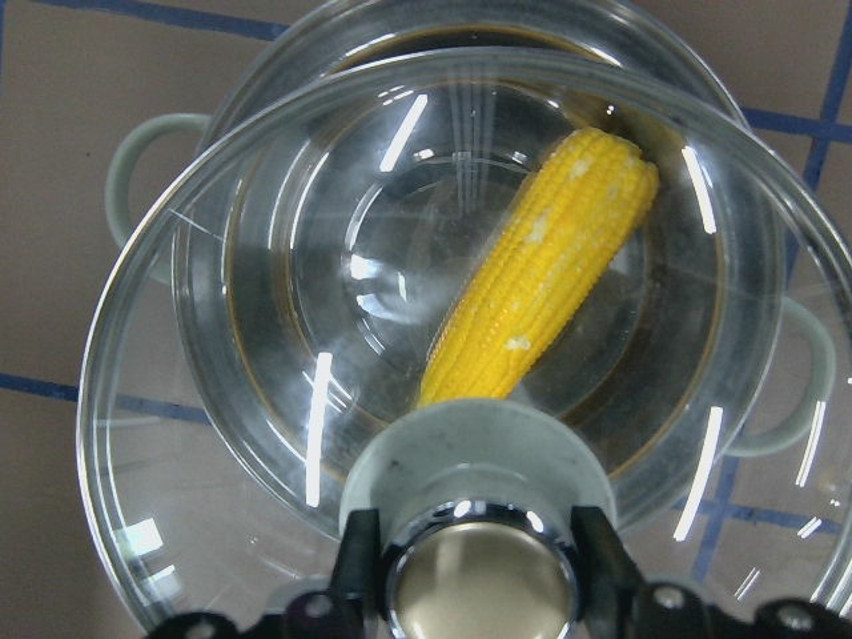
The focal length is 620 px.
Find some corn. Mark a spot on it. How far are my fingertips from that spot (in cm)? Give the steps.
Where the fingertips would meet: pixel (474, 542), depth ≈ 16.0 cm
Corn: pixel (581, 207), depth ≈ 27.6 cm
Ahead = object depth − fingertip depth = 27.6 − 16.0 = 11.6 cm
Right of the fingertips ≈ 5.6 cm
Down from the fingertips ≈ -10.8 cm
Distance = √(ahead² + right² + down²) = √(11.6² + 5.6² + (-10.8)²) = 16.8 cm
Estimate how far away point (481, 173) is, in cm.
33.4
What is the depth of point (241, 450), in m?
0.268
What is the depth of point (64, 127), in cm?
37.5
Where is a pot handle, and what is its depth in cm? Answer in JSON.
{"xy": [767, 442], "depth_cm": 28.0}
